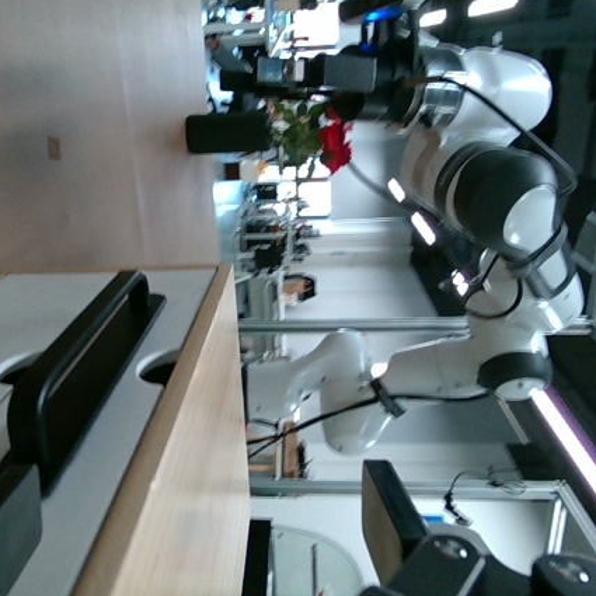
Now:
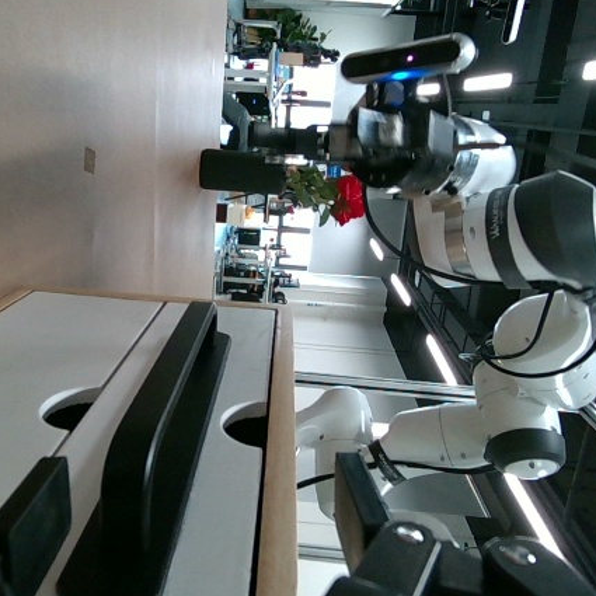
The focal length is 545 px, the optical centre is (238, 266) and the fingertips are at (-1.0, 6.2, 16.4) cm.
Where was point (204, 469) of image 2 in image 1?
[110, 405]
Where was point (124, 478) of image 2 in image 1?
[22, 412]
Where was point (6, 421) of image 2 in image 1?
out of view
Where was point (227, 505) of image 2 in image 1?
[121, 429]
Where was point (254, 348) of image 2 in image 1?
[185, 304]
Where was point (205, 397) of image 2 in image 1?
[128, 349]
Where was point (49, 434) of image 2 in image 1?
out of view
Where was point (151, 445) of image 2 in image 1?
[43, 387]
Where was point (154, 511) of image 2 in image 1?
[52, 435]
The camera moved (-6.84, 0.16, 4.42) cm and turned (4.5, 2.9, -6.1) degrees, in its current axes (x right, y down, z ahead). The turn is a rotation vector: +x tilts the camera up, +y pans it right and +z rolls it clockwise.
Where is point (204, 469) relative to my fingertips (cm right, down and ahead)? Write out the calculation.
Same point in image 1: (110, 405)
Lens distortion: small
Without the rotation = (110, 405) rotated by (-4.5, -2.9, 6.1) degrees = (60, 437)
Disparity in x = 60 − 204 = -144 px
Pixels from centre = 60 − 238 = -178 px
Depth = (focal length × move right − pixels from centre × move ahead) / disparity = (545 × (-6.84) − (-178) × 4.42) / (-144) = (-3727.8 − (-786.76)) / (-144) = -2941.04 / (-144) = 20.4 cm
Right of the camera = (x − centre x) × depth / focal length = (204 − 238) × 20.4 / 545 = -1.3 cm
Down from the camera = (y − centre y) × depth / focal length = (469 − 266) × 20.4 / 545 = 7.6 cm
Offset = (right, down, depth) − fingertips = (-1.3, 7.6, 20.4) − (-1.0, 6.2, 16.4) = (-0.3, 1.4, 4.0) cm
Between the fingers? no
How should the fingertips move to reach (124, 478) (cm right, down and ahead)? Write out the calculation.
Same point in image 1: (22, 412)
Lens distortion: small
Without the rotation = (22, 412) rotated by (-4.5, -2.9, 6.1) degrees = (-34, 436)
Disparity in x = -34 − 124 = -158 px
Pixels from centre = -34 − 238 = -272 px
Depth = (focal length × move right − pixels from centre × move ahead) / disparity = (545 × (-6.84) − (-272) × 4.42) / (-158) = (-3727.8 − (-1202.24)) / (-158) = -2525.56 / (-158) = 16.0 cm
Right of the camera = (x − centre x) × depth / focal length = (124 − 238) × 16.0 / 545 = -3.3 cm
Down from the camera = (y − centre y) × depth / focal length = (478 − 266) × 16.0 / 545 = 6.2 cm
Offset = (right, down, depth) − fingertips = (-3.3, 6.2, 16.0) − (-1.0, 6.2, 16.4) = (-2.3, 0.0, -0.4) cm
Between the fingers? maybe
